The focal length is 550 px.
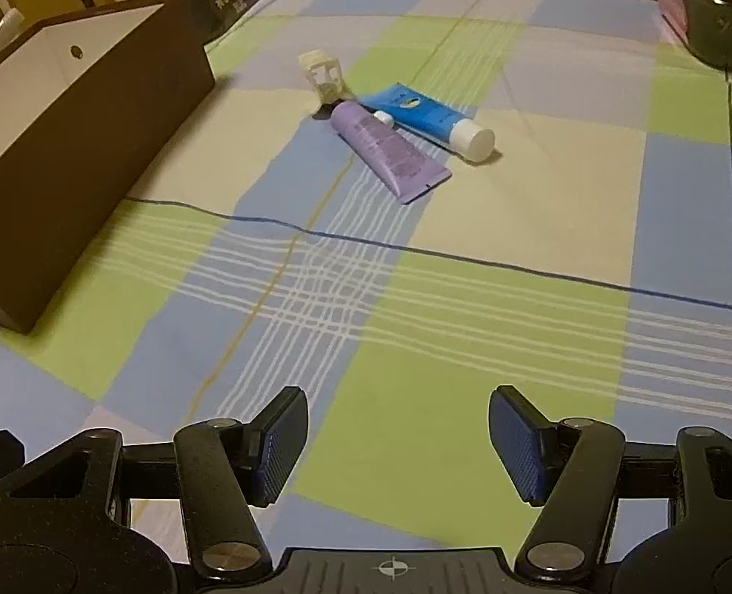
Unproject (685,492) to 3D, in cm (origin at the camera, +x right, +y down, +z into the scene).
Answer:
(4.4, 2.8, 6.5)

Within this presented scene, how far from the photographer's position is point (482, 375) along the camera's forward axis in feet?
0.975

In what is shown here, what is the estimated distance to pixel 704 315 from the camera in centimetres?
28.9

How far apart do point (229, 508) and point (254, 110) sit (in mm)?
497

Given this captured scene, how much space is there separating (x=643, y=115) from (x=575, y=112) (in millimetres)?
61

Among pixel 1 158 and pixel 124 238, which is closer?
pixel 1 158

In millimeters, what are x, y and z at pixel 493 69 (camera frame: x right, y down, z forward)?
(121, -215, 487)

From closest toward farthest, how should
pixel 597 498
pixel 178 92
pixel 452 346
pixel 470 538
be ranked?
1. pixel 597 498
2. pixel 470 538
3. pixel 452 346
4. pixel 178 92

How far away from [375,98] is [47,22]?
1.463 ft

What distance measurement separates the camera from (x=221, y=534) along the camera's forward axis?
0.208ft

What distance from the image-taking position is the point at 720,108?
40.0cm

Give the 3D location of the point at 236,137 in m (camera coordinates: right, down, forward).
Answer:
(-0.121, -0.147, 0.491)

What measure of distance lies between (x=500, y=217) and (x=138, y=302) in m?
0.264

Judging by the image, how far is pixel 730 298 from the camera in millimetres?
292

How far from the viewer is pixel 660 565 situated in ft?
0.170

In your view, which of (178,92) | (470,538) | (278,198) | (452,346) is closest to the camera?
(470,538)

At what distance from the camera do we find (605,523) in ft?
0.205

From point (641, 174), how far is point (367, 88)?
26.6 centimetres

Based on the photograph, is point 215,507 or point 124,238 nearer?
point 215,507

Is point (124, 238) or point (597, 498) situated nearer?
point (597, 498)

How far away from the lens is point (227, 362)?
33.3 cm

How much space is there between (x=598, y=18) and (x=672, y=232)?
0.339 metres

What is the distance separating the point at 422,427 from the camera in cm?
28.5
